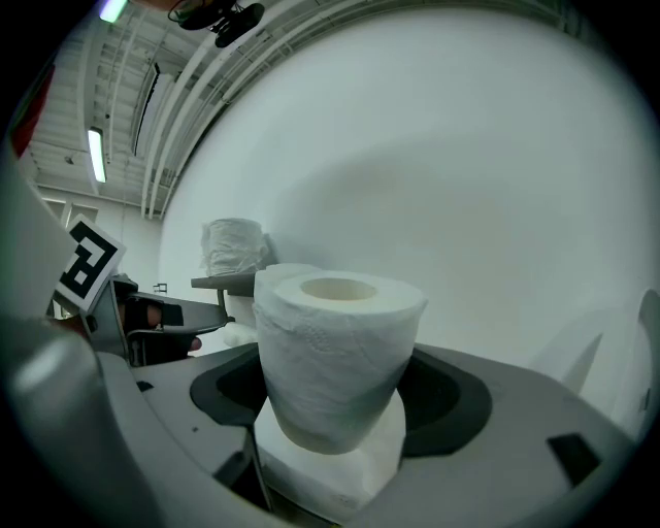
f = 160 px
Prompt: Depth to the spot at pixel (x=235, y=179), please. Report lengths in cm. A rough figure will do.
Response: around 40 cm

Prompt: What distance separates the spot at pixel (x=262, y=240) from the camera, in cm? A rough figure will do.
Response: around 28 cm

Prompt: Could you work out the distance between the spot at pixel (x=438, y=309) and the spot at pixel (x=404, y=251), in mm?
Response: around 82 mm

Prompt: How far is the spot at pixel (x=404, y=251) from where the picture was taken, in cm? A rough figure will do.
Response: around 18 cm

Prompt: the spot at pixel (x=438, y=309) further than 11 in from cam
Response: no

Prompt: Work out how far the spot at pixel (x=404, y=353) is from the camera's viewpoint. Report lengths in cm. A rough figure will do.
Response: around 7 cm

